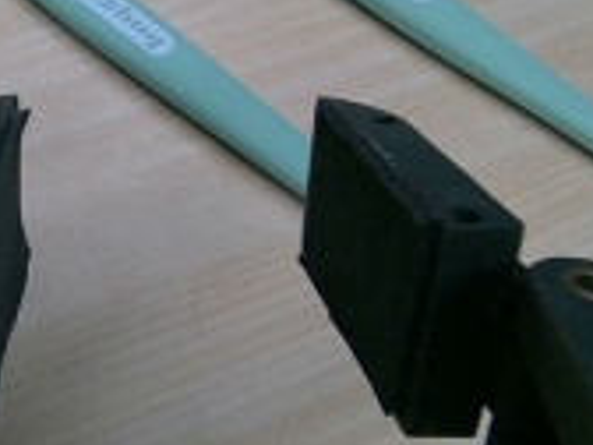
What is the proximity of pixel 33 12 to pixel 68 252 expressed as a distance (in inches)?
2.16

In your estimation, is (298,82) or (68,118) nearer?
(68,118)

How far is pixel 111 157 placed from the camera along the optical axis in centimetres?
14.5

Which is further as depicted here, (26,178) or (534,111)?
(534,111)

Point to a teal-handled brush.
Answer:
(164, 58)

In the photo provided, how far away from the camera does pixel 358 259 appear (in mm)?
99

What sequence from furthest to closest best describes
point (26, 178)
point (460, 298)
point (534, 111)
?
point (534, 111)
point (26, 178)
point (460, 298)

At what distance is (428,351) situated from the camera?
88 millimetres

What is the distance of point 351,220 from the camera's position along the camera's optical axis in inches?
3.95

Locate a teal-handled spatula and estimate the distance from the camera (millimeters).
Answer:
(464, 40), 188 millimeters

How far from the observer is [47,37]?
150mm

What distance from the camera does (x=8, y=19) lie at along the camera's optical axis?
0.15m

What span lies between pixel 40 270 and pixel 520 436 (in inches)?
3.24

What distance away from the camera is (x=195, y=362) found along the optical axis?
0.14 m

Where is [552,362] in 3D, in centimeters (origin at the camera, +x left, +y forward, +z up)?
(-2.1, 7.4, -1.2)

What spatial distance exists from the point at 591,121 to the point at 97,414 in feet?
0.43

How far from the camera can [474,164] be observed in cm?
18.2

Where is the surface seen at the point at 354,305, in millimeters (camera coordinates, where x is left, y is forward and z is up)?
(-7, 101, -10)

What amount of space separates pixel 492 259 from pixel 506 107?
11.6 cm
